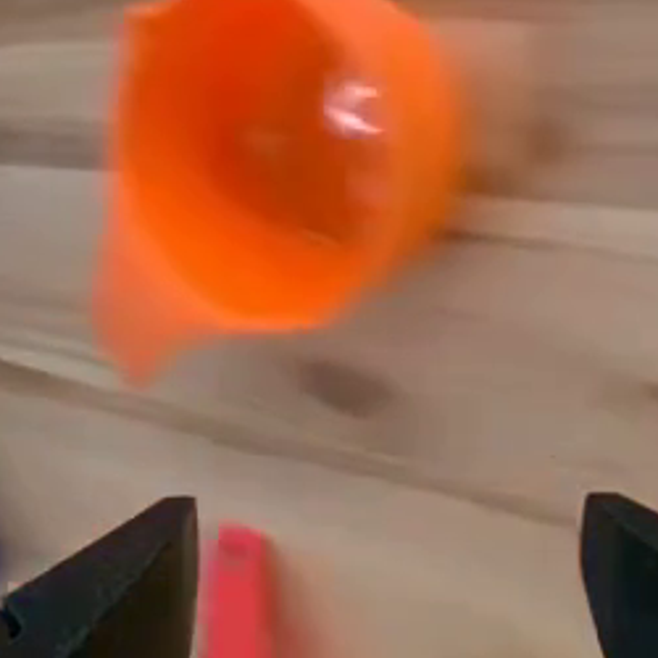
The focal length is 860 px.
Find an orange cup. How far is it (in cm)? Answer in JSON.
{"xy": [288, 101], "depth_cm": 21.4}
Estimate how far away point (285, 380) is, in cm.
29.4
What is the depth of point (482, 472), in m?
0.262
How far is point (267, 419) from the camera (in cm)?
30.6
